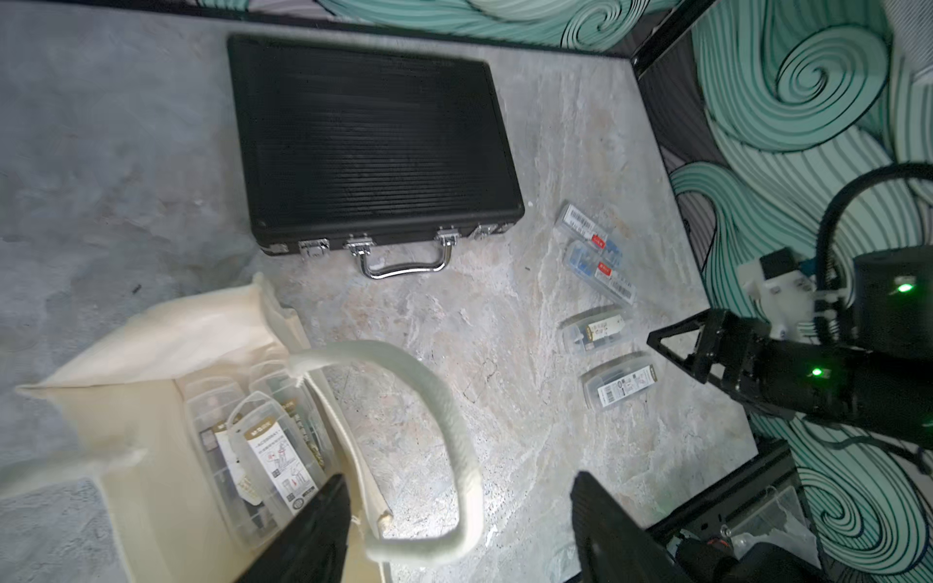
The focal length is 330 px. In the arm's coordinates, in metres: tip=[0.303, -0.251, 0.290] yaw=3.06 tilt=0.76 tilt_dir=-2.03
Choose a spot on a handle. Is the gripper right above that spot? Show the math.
Handle: pixel (462, 444)
Where the gripper would land: (374, 406)
Gap right in the picture: about 0.012 m
Gap up in the picture: about 0.004 m
Picture right, in the arm's axes = (cos(yaw), sin(yaw)) = (cos(3.06), sin(3.06)) = (-0.997, 0.082)
Picture up, in the arm's axes = (-sin(yaw), cos(yaw)) = (-0.082, -0.997)
Move = gap right * picture right + gap up * picture up = 0.012 * (-0.997, 0.082) + 0.004 * (-0.082, -0.997) = (-0.012, -0.003) m
New position = tip + move = (0.303, -0.251) + (-0.012, -0.003) = (0.291, -0.254) m
Length of the move = sqrt((-0.012)^2 + (-0.003)^2) = 0.012 m
Lined up (within 0.02 m)? 0.012 < 0.02, so yes
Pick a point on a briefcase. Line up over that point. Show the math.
Briefcase: pixel (374, 141)
Where the gripper would land: (374, 406)
Gap right in the picture: about -0.020 m
Gap up in the picture: about 0.266 m
Picture right, in the arm's axes = (cos(yaw), sin(yaw)) = (cos(3.06), sin(3.06)) = (-0.997, 0.082)
Picture up, in the arm's axes = (-sin(yaw), cos(yaw)) = (-0.082, -0.997)
Move = gap right * picture right + gap up * picture up = -0.020 * (-0.997, 0.082) + 0.266 * (-0.082, -0.997) = (-0.002, -0.267) m
New position = tip + move = (0.303, -0.251) + (-0.002, -0.267) = (0.301, -0.518) m
Length of the move = sqrt((-0.002)^2 + (-0.267)^2) = 0.267 m
Lined up before moving (within 0.02 m)? 0.267 >= 0.02, so no
